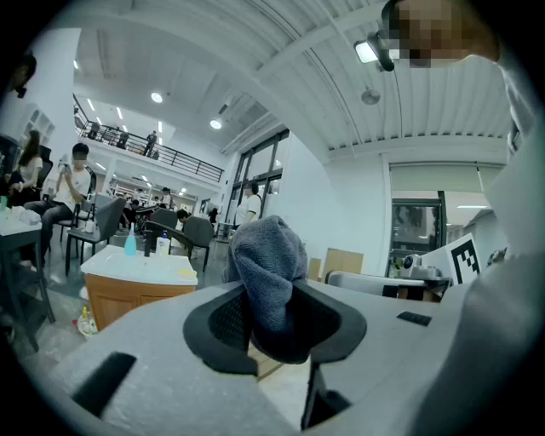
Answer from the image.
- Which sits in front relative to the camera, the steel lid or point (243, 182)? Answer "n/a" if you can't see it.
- n/a
